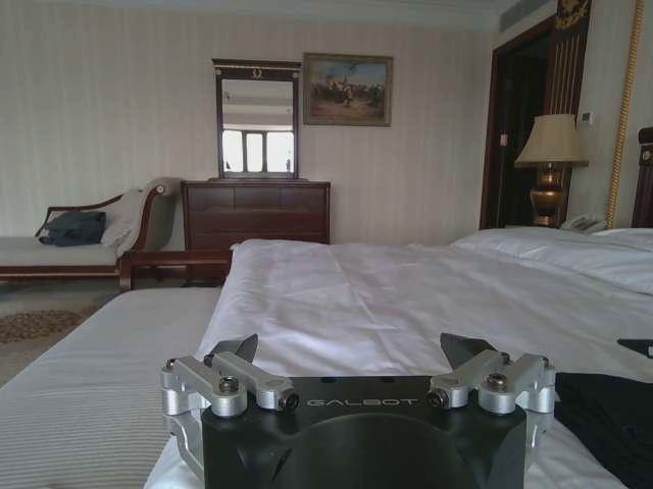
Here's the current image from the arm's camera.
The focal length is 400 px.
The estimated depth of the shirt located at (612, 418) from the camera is 0.475 m.
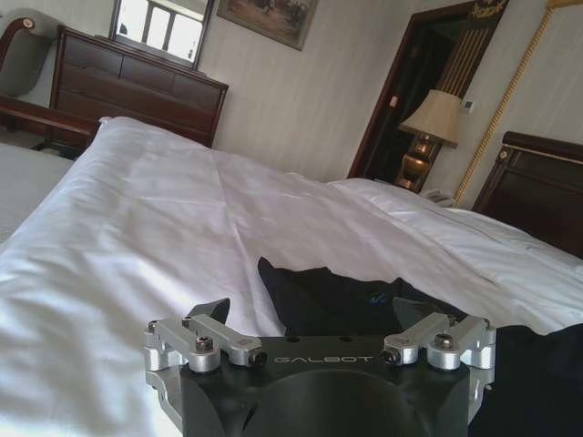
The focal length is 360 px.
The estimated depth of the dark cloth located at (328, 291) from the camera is 0.583 m.
